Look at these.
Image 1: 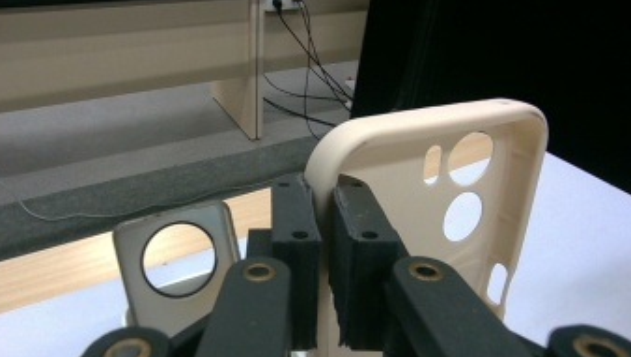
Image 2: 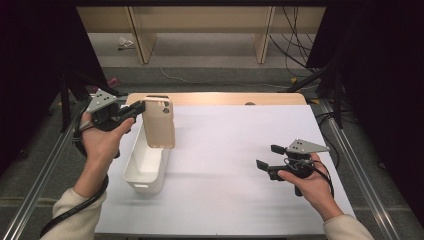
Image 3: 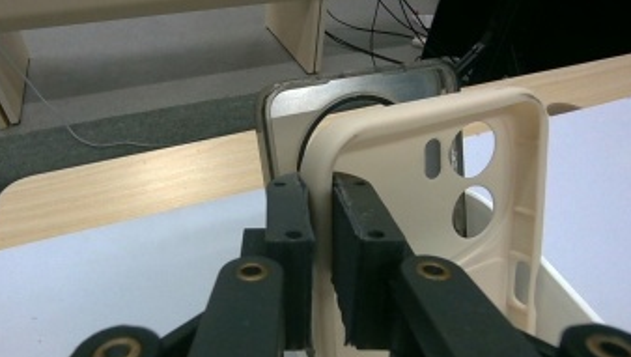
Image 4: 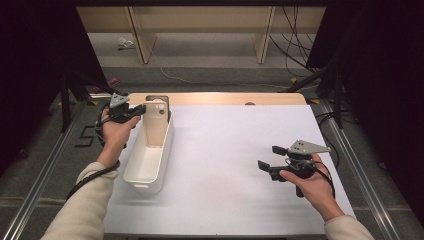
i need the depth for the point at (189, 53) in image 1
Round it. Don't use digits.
five feet
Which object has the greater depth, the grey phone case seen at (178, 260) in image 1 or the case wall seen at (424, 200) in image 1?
the grey phone case
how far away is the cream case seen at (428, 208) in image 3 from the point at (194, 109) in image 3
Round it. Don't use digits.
five feet
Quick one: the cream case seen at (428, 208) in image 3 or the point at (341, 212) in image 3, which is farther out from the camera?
the cream case seen at (428, 208) in image 3
